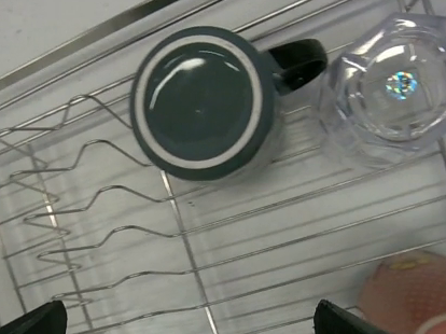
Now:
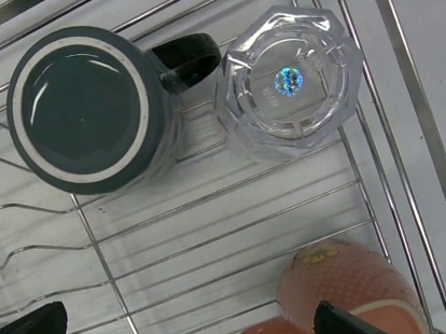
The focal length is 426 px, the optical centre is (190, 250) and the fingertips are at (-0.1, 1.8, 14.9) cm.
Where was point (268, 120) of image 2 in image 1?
[377, 121]
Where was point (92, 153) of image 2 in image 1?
[202, 142]
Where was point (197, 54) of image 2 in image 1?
[306, 58]
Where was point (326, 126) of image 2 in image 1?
[435, 131]
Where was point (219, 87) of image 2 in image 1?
[324, 92]
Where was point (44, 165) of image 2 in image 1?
[157, 149]
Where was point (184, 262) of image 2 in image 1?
[266, 261]
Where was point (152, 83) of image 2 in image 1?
[267, 80]
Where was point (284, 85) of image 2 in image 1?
[396, 88]
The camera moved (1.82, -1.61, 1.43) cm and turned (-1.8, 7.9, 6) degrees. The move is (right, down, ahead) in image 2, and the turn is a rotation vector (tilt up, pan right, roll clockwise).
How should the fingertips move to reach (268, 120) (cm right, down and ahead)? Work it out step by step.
In image 1: (377, 121)
Lens distortion: small
Corrected for the turn = (377, 121) rotated by (1.8, -7.9, -6) degrees = (298, 97)
Disparity in x = 298 − 268 = 30 px
Pixels from centre = 298 − 190 = 108 px
Depth = (focal length × move right − pixels from centre × move ahead) / disparity = (426 × 1.82 − 108 × 1.43) / 30 = (775.32 − 154.44) / 30 = 620.88 / 30 = 20.7 cm
Right of the camera = (x − centre x) × depth / focal length = (268 − 190) × 20.7 / 426 = 3.8 cm
Down from the camera = (y − centre y) × depth / focal length = (120 − 250) × 20.7 / 426 = -6.3 cm
Offset = (right, down, depth) − fingertips = (3.8, -6.3, 20.7) − (-0.1, 1.8, 14.9) = (3.9, -8.1, 5.8) cm
If I closed now, would that point be between the fingertips? no
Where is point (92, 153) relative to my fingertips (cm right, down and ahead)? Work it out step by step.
In image 1: (202, 142)
Lens distortion: small
Corrected for the turn = (202, 142) rotated by (1.8, -7.9, -6) degrees = (131, 129)
Disparity in x = 131 − 92 = 39 px
Pixels from centre = 131 − 190 = -59 px
Depth = (focal length × move right − pixels from centre × move ahead) / disparity = (426 × 1.82 − (-59) × 1.43) / 39 = (775.32 − (-84.37)) / 39 = 859.69 / 39 = 22.0 cm
Right of the camera = (x − centre x) × depth / focal length = (92 − 190) × 22.0 / 426 = -5.1 cm
Down from the camera = (y − centre y) × depth / focal length = (153 − 250) × 22.0 / 426 = -5.0 cm
Offset = (right, down, depth) − fingertips = (-5.1, -5.0, 22.0) − (-0.1, 1.8, 14.9) = (-5.0, -6.8, 7.1) cm
If I closed now, would that point be between the fingertips? no
